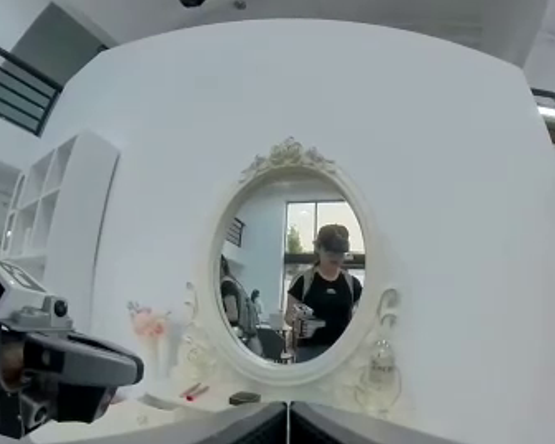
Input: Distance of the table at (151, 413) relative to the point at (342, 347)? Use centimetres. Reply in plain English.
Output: Measured point to point, the point at (342, 347) and the table at (151, 413) are 51 cm apart.
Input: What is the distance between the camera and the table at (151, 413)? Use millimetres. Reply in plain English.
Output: The table at (151, 413) sits 473 mm from the camera.
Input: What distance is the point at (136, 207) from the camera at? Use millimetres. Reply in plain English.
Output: The range from the camera to the point at (136, 207) is 1083 mm.
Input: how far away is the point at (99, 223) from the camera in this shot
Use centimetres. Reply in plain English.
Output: The range from the camera to the point at (99, 223) is 118 cm.
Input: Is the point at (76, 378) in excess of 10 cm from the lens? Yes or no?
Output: yes
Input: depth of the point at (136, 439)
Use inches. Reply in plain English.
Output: The distance between the lens and the point at (136, 439) is 2 in.
